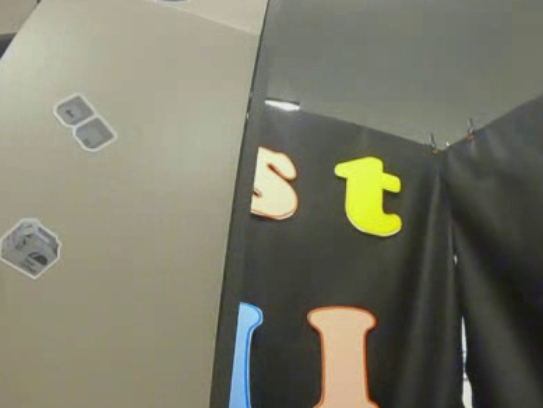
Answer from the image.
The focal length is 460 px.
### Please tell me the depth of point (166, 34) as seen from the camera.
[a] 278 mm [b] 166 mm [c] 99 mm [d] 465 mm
[d]

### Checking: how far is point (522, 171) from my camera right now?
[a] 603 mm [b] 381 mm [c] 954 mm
[c]

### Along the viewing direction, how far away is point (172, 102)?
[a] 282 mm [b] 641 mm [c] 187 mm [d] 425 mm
[d]

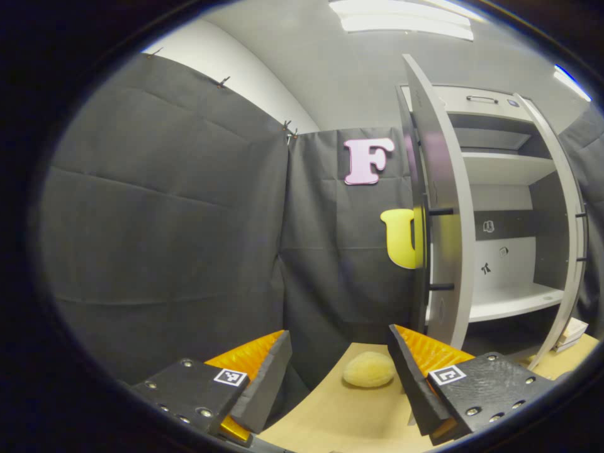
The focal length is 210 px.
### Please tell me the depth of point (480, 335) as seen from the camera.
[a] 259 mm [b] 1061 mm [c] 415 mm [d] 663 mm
[c]

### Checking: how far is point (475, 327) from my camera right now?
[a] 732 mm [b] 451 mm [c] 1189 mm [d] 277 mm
[b]

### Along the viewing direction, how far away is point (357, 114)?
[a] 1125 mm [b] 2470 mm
[b]

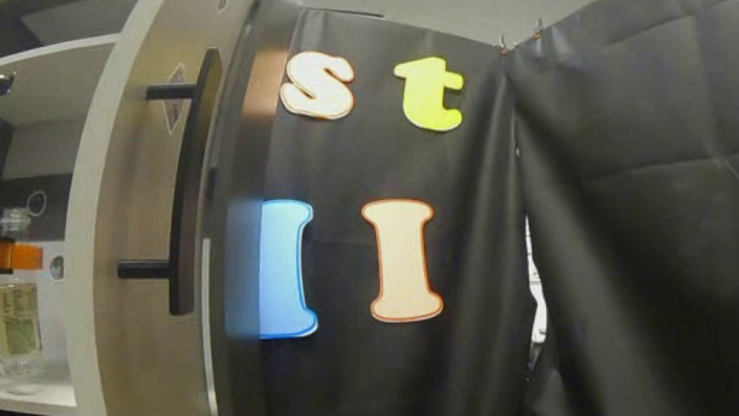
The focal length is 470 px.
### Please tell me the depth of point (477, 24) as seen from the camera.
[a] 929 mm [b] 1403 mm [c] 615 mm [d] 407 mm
[b]

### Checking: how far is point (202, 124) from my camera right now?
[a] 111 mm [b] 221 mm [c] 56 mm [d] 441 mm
[b]

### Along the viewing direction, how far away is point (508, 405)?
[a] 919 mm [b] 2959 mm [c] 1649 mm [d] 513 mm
[a]

